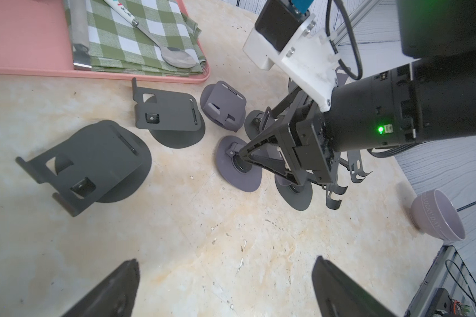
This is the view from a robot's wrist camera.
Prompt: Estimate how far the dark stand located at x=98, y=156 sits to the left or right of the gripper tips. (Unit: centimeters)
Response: 12.0cm to the left

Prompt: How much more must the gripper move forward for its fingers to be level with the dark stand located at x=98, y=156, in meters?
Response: 0.103m

